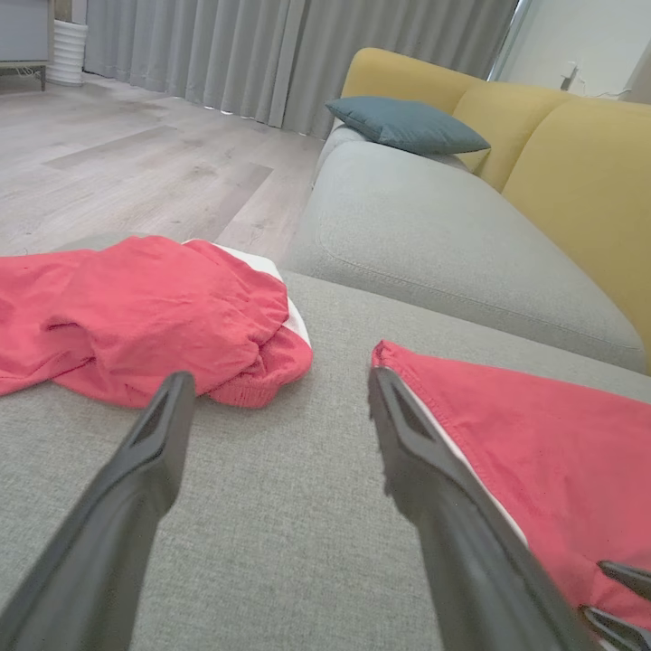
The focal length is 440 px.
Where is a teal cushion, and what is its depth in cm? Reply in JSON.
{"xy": [405, 125], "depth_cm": 152.9}
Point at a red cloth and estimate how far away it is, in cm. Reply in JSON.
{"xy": [91, 319], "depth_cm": 23.4}
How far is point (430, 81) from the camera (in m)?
2.425
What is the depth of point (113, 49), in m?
3.362
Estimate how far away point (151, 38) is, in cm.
328.5
